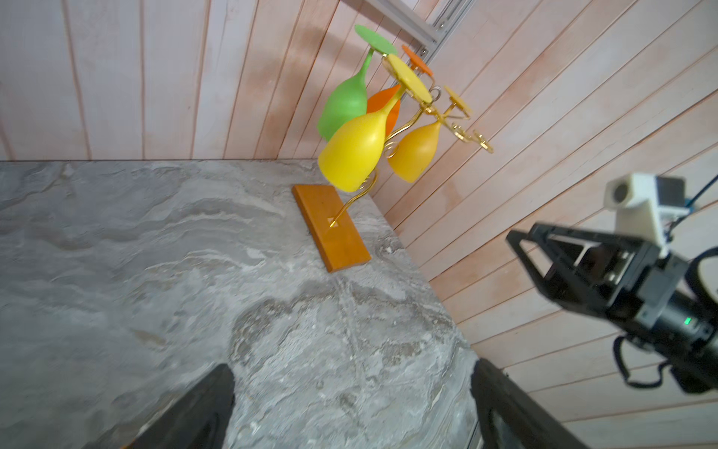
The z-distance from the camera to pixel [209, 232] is 432 mm.
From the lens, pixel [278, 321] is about 416 mm away.
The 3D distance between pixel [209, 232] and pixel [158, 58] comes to 250 mm.
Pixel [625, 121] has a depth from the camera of 468 mm.
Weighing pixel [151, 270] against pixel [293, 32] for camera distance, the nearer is pixel [151, 270].
